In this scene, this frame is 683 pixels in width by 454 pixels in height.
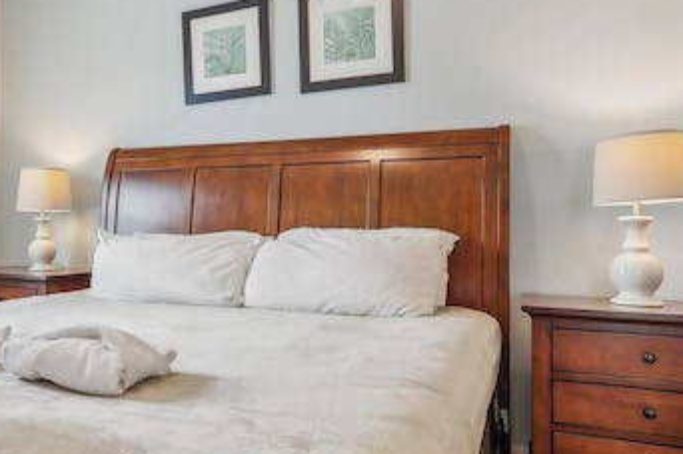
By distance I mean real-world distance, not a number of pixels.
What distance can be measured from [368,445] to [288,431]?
13 cm

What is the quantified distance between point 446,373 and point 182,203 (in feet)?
6.49

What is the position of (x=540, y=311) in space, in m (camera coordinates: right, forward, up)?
(0.67, 2.22, -0.30)

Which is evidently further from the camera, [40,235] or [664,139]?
[40,235]

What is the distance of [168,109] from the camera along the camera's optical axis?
128 inches

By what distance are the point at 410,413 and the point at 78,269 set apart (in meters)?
2.90

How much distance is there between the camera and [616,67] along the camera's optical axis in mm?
2677

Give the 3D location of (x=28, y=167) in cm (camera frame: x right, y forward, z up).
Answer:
(-208, 356, 40)

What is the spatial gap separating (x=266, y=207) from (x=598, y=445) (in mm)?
1653

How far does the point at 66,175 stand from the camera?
3228mm

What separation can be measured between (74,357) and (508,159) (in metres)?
2.07

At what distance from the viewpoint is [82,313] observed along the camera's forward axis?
207 centimetres

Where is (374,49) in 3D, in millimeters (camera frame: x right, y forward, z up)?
(136, 2913, 859)

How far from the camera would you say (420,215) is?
2.72 metres

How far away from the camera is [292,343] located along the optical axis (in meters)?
1.66

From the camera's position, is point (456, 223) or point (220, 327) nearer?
point (220, 327)

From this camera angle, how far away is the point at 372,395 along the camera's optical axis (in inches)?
45.3

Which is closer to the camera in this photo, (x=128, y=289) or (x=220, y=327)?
(x=220, y=327)

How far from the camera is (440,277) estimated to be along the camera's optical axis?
238 centimetres

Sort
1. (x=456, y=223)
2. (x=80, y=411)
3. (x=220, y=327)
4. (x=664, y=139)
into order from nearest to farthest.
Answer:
1. (x=80, y=411)
2. (x=220, y=327)
3. (x=664, y=139)
4. (x=456, y=223)

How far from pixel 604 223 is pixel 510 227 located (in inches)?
13.9

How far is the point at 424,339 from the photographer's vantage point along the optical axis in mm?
1776

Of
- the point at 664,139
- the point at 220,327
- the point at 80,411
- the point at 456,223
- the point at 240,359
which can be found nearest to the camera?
the point at 80,411
